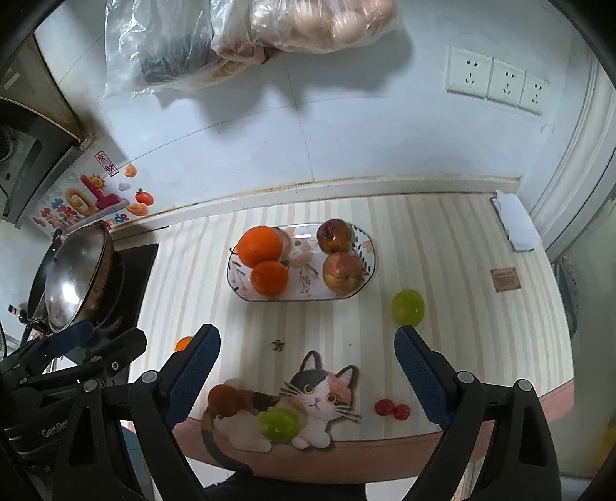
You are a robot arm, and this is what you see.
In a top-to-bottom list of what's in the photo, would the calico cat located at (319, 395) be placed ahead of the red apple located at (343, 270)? no
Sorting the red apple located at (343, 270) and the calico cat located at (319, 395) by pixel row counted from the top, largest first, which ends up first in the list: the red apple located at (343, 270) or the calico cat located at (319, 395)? the calico cat
